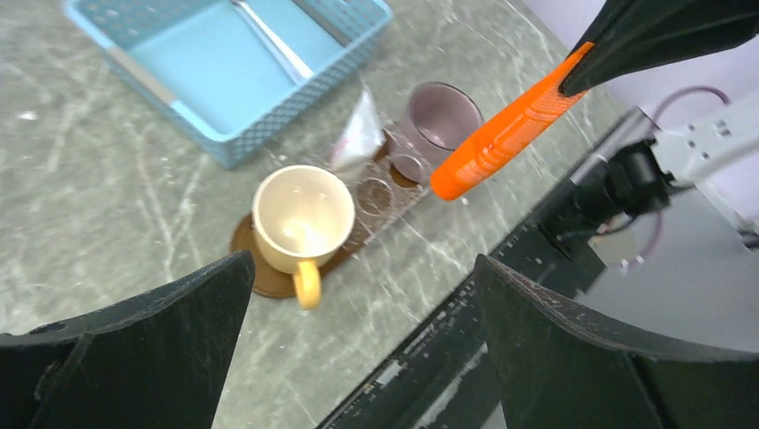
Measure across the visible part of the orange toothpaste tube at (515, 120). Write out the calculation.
Real size: about 2.7 cm
Edge pixels: (505, 108), (532, 140)
Apparent size = sqrt((532 - 505)^2 + (140 - 108)^2) = 42 px
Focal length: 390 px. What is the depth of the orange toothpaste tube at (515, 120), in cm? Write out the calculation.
Distance = focal length * real size / apparent size = 390 * 2.7 / 42 = 25.1 cm
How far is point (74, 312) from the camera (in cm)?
34.9
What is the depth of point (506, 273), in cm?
11.8
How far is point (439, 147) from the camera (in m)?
0.399
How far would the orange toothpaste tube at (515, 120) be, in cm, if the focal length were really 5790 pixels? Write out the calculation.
Distance = focal length * real size / apparent size = 5790 * 2.7 / 42 = 372.2 cm
